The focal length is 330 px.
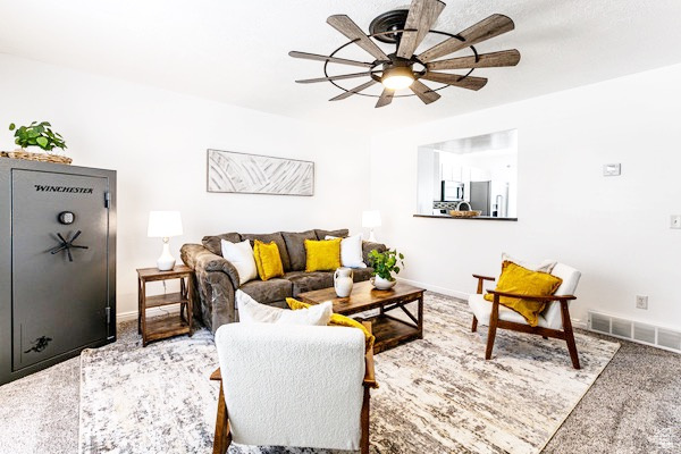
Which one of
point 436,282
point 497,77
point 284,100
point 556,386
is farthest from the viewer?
point 436,282

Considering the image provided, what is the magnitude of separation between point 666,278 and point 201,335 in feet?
14.2

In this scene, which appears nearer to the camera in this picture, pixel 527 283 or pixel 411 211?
pixel 527 283

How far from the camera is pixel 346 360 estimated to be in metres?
1.27

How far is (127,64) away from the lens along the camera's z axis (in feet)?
9.88

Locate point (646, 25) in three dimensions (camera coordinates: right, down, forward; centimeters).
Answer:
(212, -139, 230)

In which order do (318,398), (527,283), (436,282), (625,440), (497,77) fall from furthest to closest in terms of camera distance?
(436,282), (497,77), (527,283), (625,440), (318,398)

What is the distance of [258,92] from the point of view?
3.68m

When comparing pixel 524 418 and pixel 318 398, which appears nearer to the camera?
pixel 318 398

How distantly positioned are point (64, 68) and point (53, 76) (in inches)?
4.7

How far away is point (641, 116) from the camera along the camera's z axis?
3105mm

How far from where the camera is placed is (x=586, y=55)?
2.73 m

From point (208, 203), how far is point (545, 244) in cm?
397

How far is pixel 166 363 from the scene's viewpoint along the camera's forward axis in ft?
8.50

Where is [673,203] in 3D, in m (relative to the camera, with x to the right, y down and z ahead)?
(2.97, -0.21, 2.97)

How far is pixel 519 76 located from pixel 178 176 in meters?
3.72

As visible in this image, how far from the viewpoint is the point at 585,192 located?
3.46 metres

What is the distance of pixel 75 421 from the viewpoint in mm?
1896

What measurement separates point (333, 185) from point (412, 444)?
4012mm

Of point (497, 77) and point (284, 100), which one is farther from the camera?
point (284, 100)

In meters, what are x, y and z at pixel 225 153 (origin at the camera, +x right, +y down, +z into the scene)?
(-1.42, -0.91, 4.12)

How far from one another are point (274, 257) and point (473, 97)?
2859 millimetres

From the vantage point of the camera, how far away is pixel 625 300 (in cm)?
323
